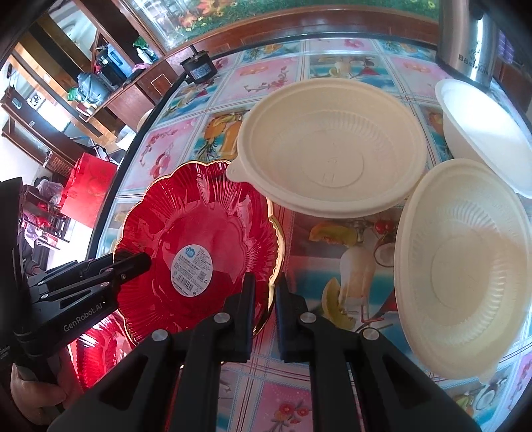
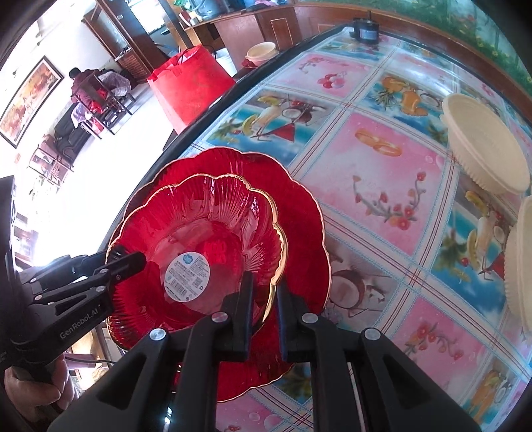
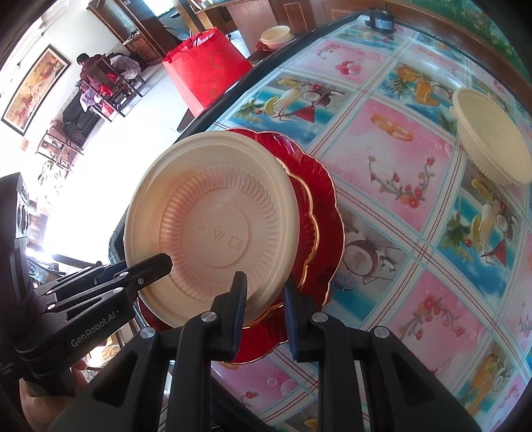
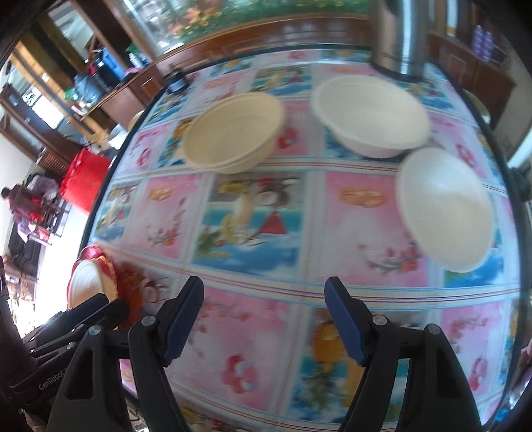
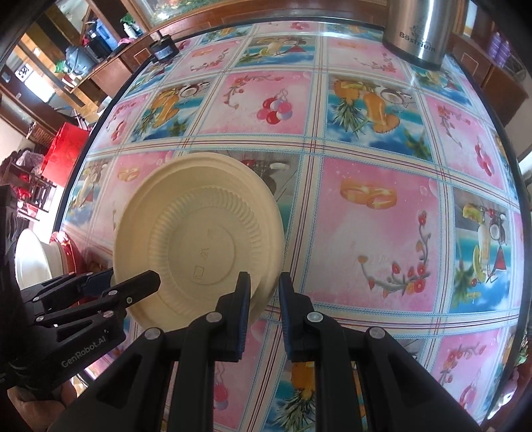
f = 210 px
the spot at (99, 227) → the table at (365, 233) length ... 317 mm.
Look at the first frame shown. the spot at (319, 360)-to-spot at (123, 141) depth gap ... 1292 mm.
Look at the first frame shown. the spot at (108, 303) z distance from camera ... 97 mm.
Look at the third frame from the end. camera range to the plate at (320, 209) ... 142 mm.
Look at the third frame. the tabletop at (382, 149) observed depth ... 175 mm.
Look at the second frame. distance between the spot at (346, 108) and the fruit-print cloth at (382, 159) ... 85 mm.
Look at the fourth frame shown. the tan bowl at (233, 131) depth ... 289 mm.
